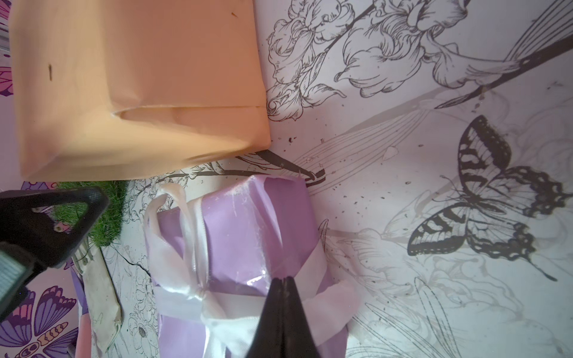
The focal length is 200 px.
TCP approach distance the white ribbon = 8 mm
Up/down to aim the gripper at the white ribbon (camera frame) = down
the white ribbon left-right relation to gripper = left
